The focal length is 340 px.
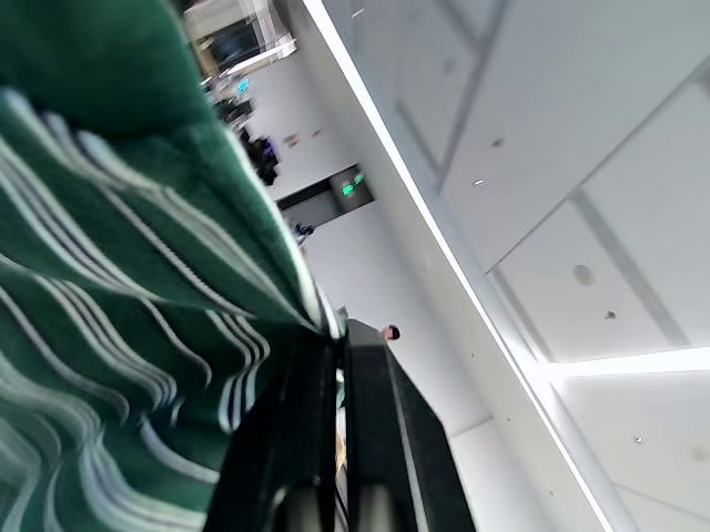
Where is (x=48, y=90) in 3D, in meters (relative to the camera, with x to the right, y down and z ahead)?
(-0.063, -0.042, 0.069)

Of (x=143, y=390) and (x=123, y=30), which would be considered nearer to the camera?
(x=123, y=30)

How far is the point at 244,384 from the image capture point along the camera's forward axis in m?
0.101

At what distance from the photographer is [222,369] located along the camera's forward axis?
0.103m

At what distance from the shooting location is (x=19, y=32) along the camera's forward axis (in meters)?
0.065

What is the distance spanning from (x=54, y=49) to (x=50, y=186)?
0.028 metres

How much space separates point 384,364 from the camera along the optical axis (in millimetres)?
73

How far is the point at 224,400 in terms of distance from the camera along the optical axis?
0.103 metres

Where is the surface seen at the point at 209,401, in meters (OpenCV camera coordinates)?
(-0.044, 0.034, 0.104)

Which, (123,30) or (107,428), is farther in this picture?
(107,428)

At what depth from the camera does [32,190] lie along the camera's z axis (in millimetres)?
72

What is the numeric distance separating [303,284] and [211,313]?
3.1cm

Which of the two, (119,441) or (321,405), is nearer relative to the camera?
(321,405)

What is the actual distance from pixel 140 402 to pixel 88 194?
0.064 m

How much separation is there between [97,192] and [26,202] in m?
0.017

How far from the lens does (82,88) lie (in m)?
0.069

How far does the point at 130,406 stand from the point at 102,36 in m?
0.096

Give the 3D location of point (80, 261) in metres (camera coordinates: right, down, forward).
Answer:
(-0.065, -0.007, 0.080)

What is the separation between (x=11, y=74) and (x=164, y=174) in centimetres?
3.9

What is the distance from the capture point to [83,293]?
0.090 m

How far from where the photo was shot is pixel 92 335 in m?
0.096
